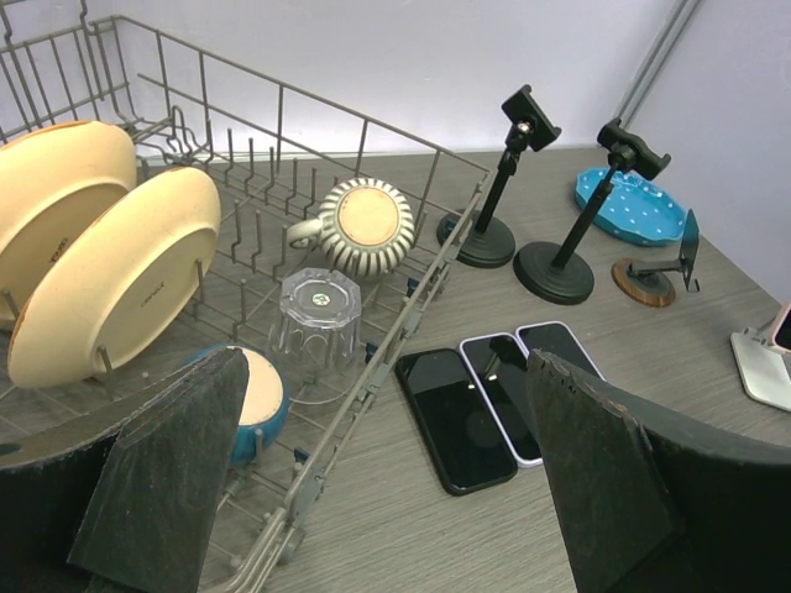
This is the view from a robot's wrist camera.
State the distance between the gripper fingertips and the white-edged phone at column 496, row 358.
16 in
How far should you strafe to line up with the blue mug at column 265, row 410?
left 3 in
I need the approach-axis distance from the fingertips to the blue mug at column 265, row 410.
3 in
